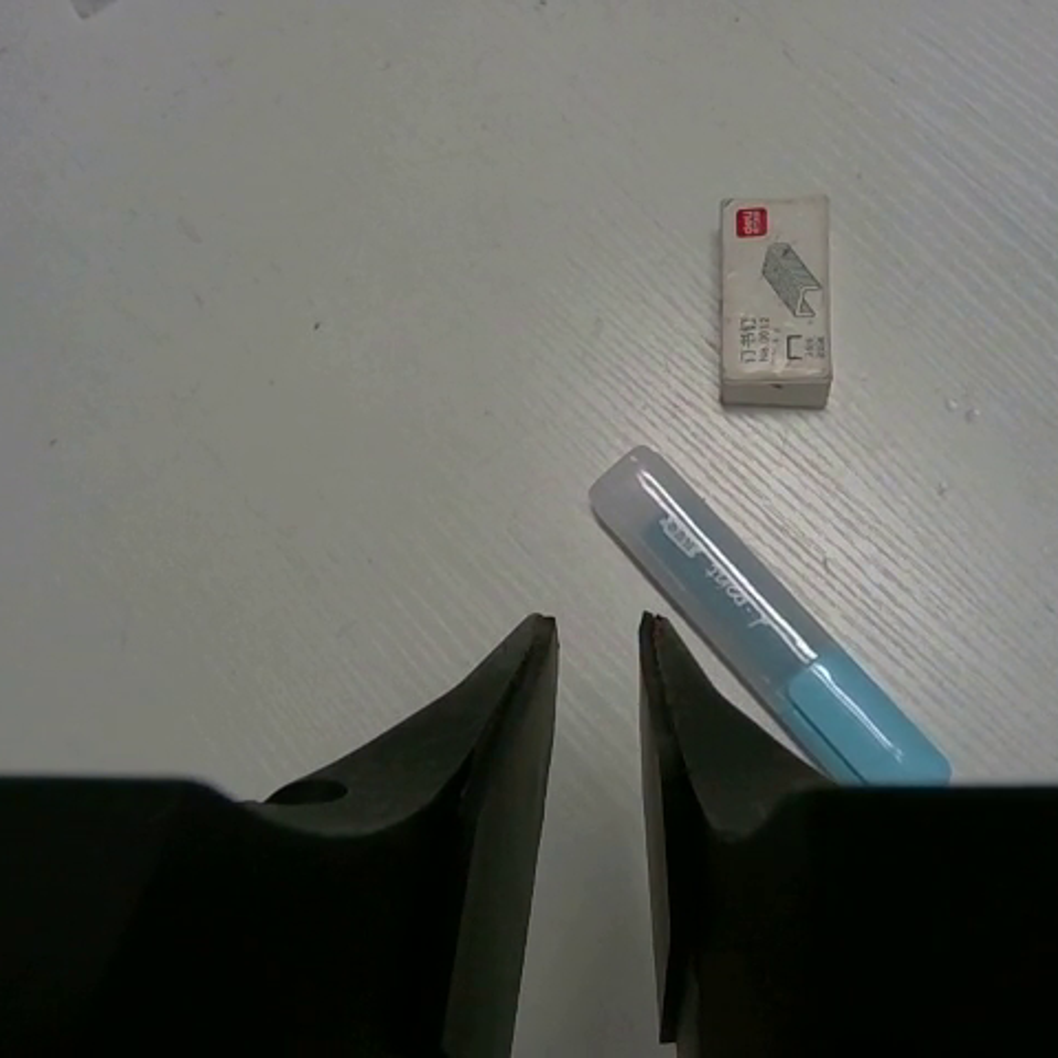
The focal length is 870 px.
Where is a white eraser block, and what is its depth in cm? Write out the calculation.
Location: (776, 353)
Edge pixels: (776, 201), (776, 404)
Apparent size = 404 - 201 = 203 px
True size ≈ 5.6 cm
Depth = focal length · true size / apparent size = 870 · 5.6 / 203 = 24.0 cm
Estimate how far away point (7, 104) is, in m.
0.289
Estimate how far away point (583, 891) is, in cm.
22.4
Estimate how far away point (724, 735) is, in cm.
9.4
